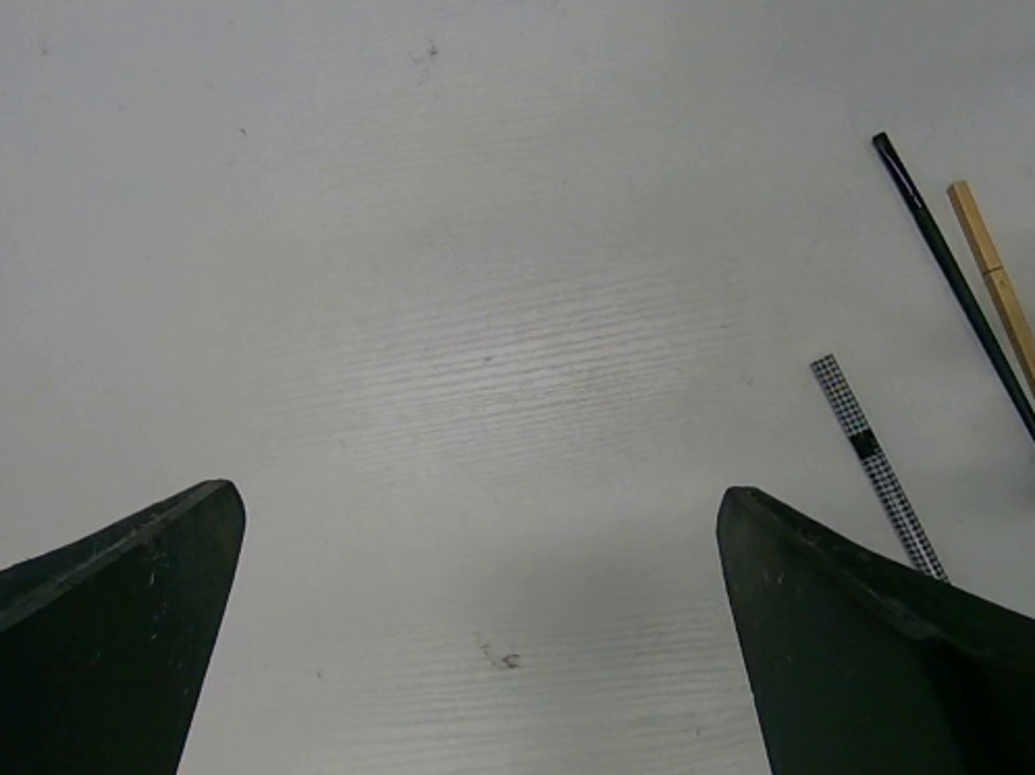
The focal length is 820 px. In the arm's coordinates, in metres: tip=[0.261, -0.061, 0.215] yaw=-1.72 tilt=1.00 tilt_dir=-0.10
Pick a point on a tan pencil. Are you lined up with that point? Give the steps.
Tan pencil: pixel (963, 198)
Spot straight below the gripper: (533, 501)
Error right in the picture ~ 0.182 m
Error up in the picture ~ 0.127 m
Picture right, in the arm's axes = (cos(yaw), sin(yaw)) = (cos(-1.72), sin(-1.72)) = (-0.149, -0.989)
Picture up, in the arm's axes = (-sin(yaw), cos(yaw)) = (0.989, -0.149)
Move = error right * picture right + error up * picture up = 0.182 * (-0.149, -0.989) + 0.127 * (0.989, -0.149) = (0.098, -0.199) m
Target = tip + move = (0.261, -0.061) + (0.098, -0.199) = (0.359, -0.260) m
Distance to move = sqrt(0.098**2 + (-0.199)**2) = 0.222 m
Lined up (within 0.02 m)? 0.222 >= 0.02, so no
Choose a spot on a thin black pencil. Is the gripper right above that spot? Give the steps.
Thin black pencil: pixel (884, 146)
Spot straight below the gripper: (533, 501)
Error right in the picture ~ 0.150 m
Error up in the picture ~ 0.152 m
Picture right, in the arm's axes = (cos(yaw), sin(yaw)) = (cos(-1.72), sin(-1.72)) = (-0.149, -0.989)
Picture up, in the arm's axes = (-sin(yaw), cos(yaw)) = (0.989, -0.149)
Move = error right * picture right + error up * picture up = 0.150 * (-0.149, -0.989) + 0.152 * (0.989, -0.149) = (0.128, -0.171) m
Target = tip + move = (0.261, -0.061) + (0.128, -0.171) = (0.389, -0.232) m
Distance to move = sqrt(0.128**2 + (-0.171)**2) = 0.214 m
Lined up (within 0.02 m)? 0.214 >= 0.02, so no
